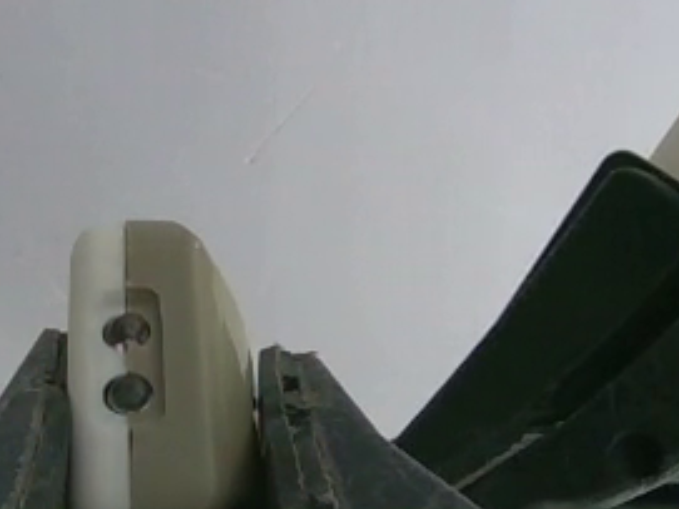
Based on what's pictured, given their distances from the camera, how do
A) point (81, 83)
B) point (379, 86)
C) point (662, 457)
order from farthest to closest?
1. point (379, 86)
2. point (81, 83)
3. point (662, 457)

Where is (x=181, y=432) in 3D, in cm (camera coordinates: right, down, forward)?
(-1.6, 1.8, 10.9)

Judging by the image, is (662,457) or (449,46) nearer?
(662,457)

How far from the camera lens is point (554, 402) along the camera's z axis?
7.83 inches

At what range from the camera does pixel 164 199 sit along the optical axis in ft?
2.60

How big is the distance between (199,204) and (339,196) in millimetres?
107

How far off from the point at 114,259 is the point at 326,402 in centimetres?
2.9

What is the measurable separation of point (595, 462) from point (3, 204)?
648 mm

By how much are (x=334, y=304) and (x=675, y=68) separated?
0.31 metres

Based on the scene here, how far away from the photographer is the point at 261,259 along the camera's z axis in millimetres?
829

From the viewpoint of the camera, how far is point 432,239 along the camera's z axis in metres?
0.85

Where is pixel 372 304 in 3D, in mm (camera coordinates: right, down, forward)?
(23, 39, 863)

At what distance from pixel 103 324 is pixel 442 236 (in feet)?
2.46

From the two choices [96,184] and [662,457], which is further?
[96,184]

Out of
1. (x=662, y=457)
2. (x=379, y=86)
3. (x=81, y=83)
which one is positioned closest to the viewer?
(x=662, y=457)

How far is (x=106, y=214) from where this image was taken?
78.8 centimetres

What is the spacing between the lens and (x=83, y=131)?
0.76 meters

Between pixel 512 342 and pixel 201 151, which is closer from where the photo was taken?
pixel 512 342

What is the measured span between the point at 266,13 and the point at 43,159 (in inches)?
7.51

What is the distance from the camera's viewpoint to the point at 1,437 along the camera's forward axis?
10.2cm

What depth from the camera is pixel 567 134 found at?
0.85 metres

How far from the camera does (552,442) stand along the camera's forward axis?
0.19 m

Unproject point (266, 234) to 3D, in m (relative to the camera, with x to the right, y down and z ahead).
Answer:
(-0.057, -0.016, 0.822)
